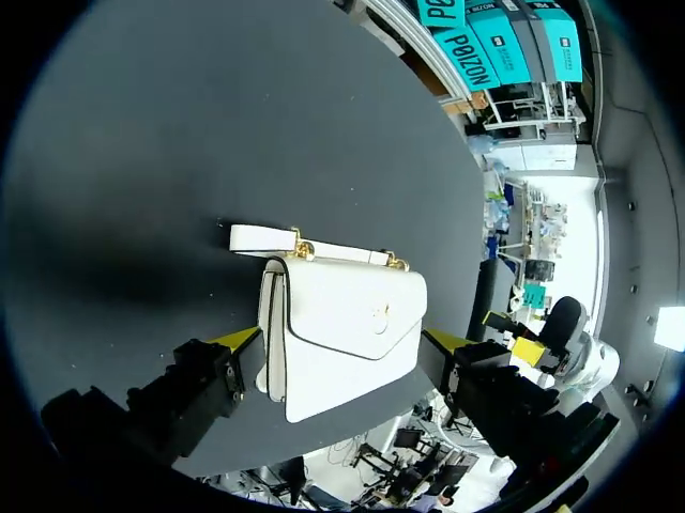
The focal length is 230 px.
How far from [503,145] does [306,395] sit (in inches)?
164.38

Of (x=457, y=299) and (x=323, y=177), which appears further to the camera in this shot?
(x=457, y=299)

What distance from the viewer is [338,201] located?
0.782 ft

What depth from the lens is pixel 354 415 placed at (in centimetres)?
28.8

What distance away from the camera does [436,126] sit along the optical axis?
39.3cm

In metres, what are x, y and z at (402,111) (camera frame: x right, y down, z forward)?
(0.100, -0.236, 0.311)

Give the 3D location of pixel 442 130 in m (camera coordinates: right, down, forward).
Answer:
(0.223, -0.276, 0.414)

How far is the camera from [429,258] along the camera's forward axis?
38.2 cm

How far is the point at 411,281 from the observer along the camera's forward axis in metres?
0.257

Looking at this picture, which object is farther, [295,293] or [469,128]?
[469,128]

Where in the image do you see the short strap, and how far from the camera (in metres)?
(311, 249), 0.187 metres

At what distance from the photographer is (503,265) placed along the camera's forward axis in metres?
1.050

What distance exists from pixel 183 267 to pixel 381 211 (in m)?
0.233

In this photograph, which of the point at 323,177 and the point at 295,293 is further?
the point at 323,177

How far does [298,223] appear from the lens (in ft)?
0.683

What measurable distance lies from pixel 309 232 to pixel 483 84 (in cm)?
100.3

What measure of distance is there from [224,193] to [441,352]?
18.1 centimetres

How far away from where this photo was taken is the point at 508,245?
3708mm
